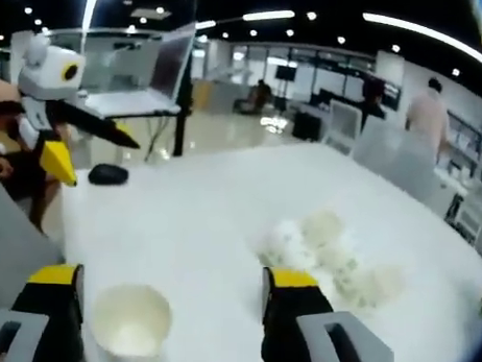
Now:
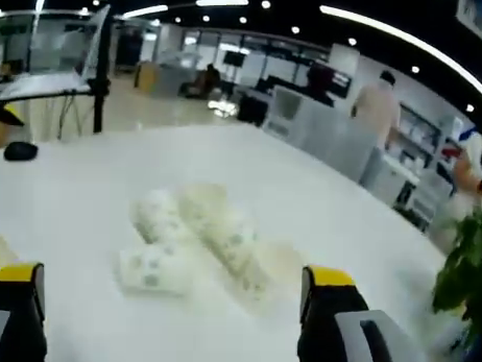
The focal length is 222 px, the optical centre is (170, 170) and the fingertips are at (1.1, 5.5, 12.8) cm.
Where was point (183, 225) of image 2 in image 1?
[311, 254]
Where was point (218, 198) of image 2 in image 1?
[335, 226]
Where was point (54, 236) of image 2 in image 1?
[176, 271]
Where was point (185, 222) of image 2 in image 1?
[312, 251]
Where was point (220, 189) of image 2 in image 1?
[335, 216]
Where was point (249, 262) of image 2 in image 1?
[366, 283]
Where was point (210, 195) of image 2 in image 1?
[329, 223]
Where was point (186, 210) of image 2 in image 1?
[312, 239]
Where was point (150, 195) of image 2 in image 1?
[280, 226]
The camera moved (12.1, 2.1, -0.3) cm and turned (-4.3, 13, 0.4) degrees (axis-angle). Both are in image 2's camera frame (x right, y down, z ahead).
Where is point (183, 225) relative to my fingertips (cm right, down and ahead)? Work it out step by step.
Same point in image 1: (311, 254)
Lens distortion: too large to triangulate
Depth ≈ 30.2 cm
Right of the camera ≈ 1.8 cm
Down from the camera ≈ 7.7 cm
From the fingertips = (right, down, depth) - fingertips = (1.8, 7.7, 30.2) - (1.1, 5.5, 12.8) = (0.7, 2.2, 17.4) cm
Would closing now pinch that exact spot? no
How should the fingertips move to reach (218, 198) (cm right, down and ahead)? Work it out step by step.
Same point in image 1: (335, 226)
Lens distortion: too large to triangulate
Depth ≈ 32.8 cm
Right of the camera ≈ 7.3 cm
Down from the camera ≈ 4.2 cm
From the fingertips = (right, down, depth) - fingertips = (7.3, 4.2, 32.8) - (1.1, 5.5, 12.8) = (6.2, -1.3, 20.0) cm
Would closing now pinch that exact spot? no
